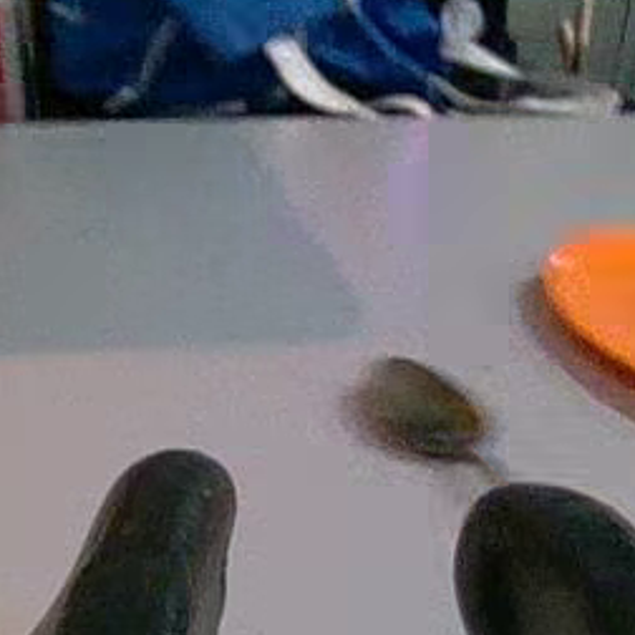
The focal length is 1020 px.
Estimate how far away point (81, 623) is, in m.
0.07
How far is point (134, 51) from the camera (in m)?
0.86
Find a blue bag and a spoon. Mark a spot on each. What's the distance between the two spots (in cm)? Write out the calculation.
Blue bag: pixel (162, 28), depth ≈ 84.5 cm
Spoon: pixel (414, 409), depth ≈ 36.9 cm
Offset in the image plane ≈ 36.5 cm
Depth offset = 84.5 - 36.9 = 47.6 cm
Distance = sqrt(offset in the image plane^2 + depth offset^2) = sqrt(36.5^2 + 47.6^2) = 60.0 cm
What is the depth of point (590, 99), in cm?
93.5
